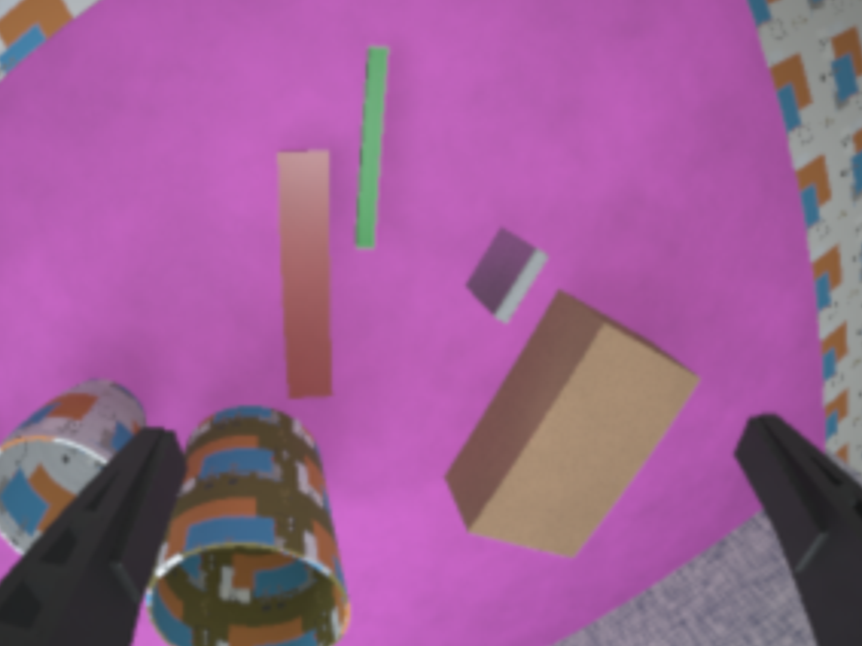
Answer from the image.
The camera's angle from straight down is 25 degrees.
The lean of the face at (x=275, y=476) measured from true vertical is 2 degrees.
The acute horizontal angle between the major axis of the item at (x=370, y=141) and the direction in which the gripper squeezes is 85 degrees.
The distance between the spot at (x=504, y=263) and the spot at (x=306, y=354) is 13.2 cm.
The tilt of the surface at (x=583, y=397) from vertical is 89 degrees.
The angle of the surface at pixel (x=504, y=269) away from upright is 1 degree.
